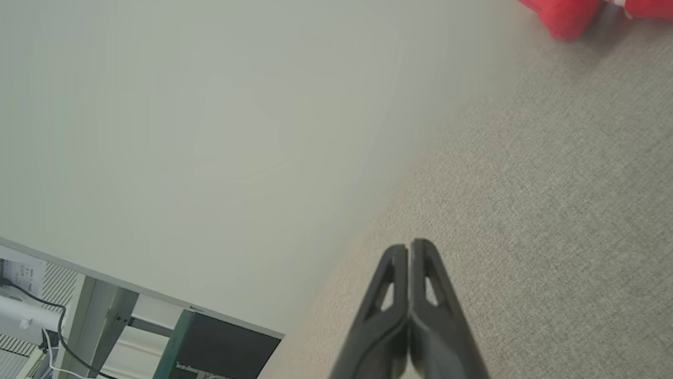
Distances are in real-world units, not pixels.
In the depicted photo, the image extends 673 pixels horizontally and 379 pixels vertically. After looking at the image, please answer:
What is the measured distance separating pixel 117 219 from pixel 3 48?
35.4cm

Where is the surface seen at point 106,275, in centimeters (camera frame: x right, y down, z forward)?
(-51.8, 19.8, 102.9)

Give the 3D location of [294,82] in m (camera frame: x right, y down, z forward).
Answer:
(-0.071, -0.189, 0.781)

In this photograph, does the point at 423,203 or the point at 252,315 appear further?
the point at 252,315

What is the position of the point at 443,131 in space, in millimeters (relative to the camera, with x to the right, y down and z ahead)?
(112, -61, 432)

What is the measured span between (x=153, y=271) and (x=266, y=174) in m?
0.38

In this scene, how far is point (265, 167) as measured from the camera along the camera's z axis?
2.848 ft

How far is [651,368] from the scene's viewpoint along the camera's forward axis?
0.14 m

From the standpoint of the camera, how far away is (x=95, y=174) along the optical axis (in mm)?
906

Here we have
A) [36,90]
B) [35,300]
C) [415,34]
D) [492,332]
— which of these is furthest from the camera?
[35,300]

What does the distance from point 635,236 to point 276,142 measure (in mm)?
723

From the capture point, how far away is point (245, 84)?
0.79m

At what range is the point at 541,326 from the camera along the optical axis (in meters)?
0.19

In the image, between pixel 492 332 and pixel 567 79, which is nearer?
pixel 492 332

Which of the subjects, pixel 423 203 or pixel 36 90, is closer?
pixel 423 203

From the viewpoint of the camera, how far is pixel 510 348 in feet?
0.67

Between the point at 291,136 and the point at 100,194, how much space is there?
415mm

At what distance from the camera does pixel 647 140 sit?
0.595ft

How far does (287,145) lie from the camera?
84.0cm

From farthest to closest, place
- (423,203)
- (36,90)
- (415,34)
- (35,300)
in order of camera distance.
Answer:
(35,300) → (36,90) → (415,34) → (423,203)

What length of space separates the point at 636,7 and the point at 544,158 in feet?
0.30

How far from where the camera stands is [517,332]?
207 millimetres

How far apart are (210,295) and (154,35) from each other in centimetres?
57.8
